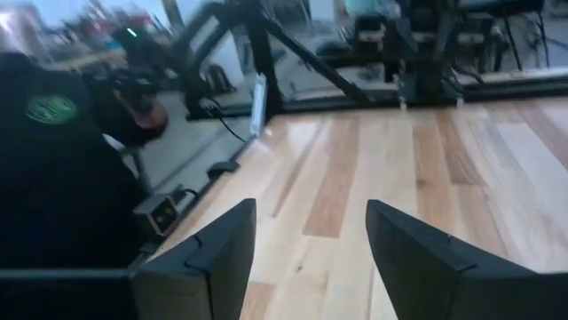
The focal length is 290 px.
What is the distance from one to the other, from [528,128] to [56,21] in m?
3.004

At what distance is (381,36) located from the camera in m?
0.426

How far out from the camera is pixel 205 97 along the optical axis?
77.5 cm

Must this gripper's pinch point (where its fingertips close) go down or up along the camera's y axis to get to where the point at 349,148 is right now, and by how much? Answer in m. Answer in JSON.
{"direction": "up", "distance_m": 0.040}

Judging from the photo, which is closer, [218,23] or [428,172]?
[428,172]

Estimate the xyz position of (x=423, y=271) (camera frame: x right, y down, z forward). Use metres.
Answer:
(0.034, 0.027, 0.070)

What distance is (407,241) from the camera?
7.7cm

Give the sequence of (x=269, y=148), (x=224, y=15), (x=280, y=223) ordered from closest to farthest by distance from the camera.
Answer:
1. (x=280, y=223)
2. (x=269, y=148)
3. (x=224, y=15)

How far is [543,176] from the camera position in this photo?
14.18 inches

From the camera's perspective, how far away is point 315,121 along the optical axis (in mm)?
652

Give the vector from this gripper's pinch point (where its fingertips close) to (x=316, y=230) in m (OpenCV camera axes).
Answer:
(0.028, 0.066, 0.243)

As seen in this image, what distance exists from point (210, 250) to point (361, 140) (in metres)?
0.496

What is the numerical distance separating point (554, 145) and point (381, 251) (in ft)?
1.586

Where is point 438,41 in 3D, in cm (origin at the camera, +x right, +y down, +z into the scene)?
(21.3, -16.5, 39.5)

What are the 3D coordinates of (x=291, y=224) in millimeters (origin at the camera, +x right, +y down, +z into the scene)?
(9, 81, 370)

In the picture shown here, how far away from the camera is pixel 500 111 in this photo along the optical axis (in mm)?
531

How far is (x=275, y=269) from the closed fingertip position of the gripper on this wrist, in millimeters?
226

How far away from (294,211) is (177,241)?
15.9 cm

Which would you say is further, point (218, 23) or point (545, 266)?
point (218, 23)

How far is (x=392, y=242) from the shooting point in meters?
0.085

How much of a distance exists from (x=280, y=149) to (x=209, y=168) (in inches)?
5.42

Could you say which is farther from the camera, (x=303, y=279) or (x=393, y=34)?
(x=393, y=34)

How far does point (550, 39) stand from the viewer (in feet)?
8.918

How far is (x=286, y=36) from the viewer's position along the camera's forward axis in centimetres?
65.4

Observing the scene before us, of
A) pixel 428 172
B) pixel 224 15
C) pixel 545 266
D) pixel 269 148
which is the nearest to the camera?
pixel 545 266

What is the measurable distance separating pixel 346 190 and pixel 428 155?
0.151 metres

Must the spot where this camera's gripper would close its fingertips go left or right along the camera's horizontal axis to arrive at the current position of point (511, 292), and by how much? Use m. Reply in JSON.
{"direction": "right", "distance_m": 0.026}
